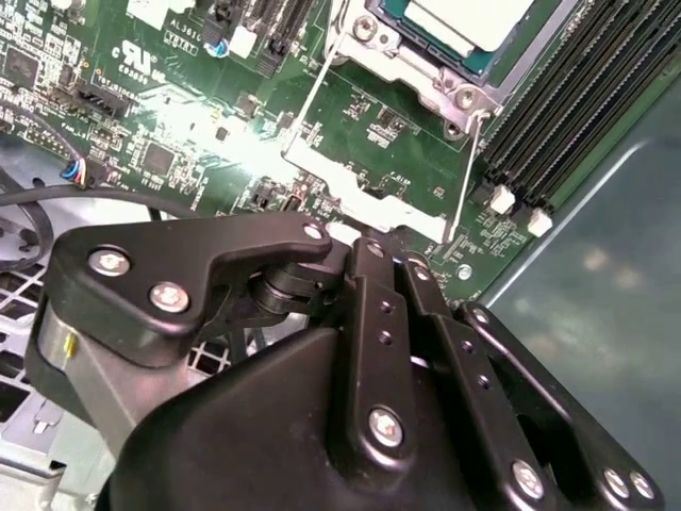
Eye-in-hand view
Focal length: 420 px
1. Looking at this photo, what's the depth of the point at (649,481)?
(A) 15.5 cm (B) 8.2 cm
B
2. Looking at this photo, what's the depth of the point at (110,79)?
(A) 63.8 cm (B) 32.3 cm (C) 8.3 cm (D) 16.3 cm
D
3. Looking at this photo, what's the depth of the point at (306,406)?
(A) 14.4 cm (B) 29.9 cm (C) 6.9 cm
C
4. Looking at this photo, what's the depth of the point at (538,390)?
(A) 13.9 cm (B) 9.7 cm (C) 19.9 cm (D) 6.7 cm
B
